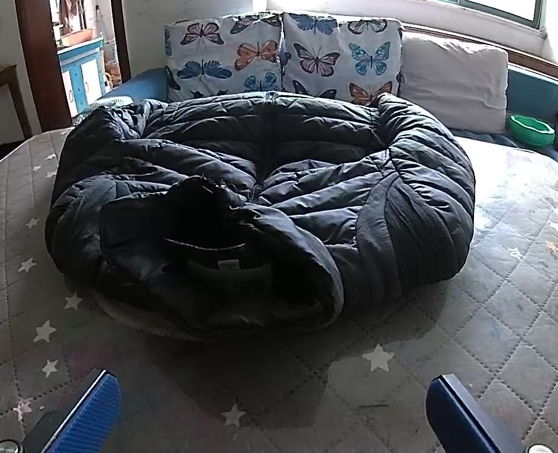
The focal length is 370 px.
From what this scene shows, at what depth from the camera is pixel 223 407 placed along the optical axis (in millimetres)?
220

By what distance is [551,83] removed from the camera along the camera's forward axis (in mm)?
1549

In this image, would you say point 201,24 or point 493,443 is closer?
point 493,443

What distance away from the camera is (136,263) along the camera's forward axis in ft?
0.78

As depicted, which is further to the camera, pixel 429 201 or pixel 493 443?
pixel 429 201

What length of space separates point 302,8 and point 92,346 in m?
2.53

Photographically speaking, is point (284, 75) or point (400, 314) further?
point (284, 75)

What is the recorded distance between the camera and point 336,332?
0.893 feet

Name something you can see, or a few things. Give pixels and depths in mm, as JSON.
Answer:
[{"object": "mattress", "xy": [506, 390], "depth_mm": 218}]

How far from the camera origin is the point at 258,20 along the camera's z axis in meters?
1.62

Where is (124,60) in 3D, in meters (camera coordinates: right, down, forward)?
(-0.956, -1.070, 1.968)

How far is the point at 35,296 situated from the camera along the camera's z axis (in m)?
0.31

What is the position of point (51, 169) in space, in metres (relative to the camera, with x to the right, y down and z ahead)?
(-0.411, -0.114, 0.562)

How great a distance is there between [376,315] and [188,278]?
0.16 meters

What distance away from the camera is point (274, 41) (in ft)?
5.42

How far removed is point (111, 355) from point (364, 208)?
24.0 cm

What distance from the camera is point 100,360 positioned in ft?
0.82

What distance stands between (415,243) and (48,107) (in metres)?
2.88
